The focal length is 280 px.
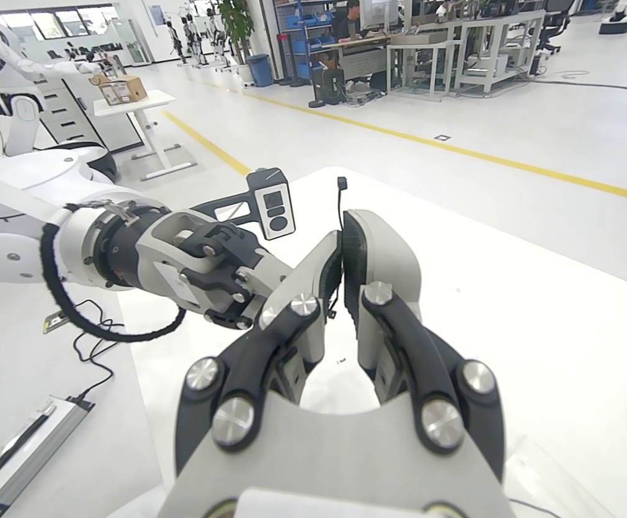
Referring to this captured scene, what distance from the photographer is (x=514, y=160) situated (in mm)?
1896

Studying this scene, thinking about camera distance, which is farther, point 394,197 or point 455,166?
point 455,166

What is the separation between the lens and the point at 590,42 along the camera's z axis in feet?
12.56

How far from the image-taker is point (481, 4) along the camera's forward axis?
9.169ft

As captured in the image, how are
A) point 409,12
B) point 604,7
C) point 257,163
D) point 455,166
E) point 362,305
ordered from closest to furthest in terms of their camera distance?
point 362,305 → point 455,166 → point 257,163 → point 409,12 → point 604,7

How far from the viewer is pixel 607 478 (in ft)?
0.81

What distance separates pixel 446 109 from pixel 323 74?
1.73m

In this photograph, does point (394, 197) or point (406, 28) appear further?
point (406, 28)

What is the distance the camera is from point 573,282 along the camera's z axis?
14.99 inches

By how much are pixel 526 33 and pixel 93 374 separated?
5.38 metres

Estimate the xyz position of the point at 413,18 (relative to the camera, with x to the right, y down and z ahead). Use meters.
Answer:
(1.406, -3.381, 3.367)

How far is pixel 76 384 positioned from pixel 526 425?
1.51 meters

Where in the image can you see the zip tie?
[342, 182]

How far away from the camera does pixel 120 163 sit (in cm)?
290.3

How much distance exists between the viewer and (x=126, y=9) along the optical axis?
5.15m

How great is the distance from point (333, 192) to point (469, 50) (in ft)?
13.21

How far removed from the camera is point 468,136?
231.5cm

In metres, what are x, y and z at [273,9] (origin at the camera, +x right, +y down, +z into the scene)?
(-0.637, -3.995, 4.033)
